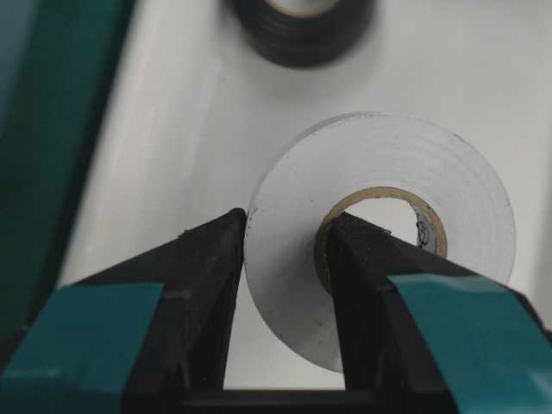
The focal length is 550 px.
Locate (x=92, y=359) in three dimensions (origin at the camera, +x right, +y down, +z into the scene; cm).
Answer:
(-2.9, 2.6, 9.0)

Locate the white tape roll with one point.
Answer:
(293, 216)

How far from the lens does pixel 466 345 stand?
86 mm

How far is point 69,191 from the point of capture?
265mm

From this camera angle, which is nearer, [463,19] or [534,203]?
[534,203]

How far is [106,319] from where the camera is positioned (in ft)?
0.301

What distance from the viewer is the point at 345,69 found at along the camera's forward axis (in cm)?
25.3

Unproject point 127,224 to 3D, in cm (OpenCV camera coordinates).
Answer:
(-6.0, 0.9, 23.7)

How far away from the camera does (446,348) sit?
87mm

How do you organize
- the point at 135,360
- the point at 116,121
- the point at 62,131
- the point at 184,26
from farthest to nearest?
the point at 62,131 → the point at 184,26 → the point at 116,121 → the point at 135,360

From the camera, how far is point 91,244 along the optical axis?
0.227 m

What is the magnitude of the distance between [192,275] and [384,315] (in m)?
0.037

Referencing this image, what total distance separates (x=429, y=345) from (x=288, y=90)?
0.184m

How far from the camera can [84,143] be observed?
26.9 cm

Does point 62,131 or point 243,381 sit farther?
point 62,131

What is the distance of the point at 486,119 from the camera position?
0.782 ft

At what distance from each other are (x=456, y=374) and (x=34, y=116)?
0.823 feet

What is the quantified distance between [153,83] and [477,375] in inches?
7.52
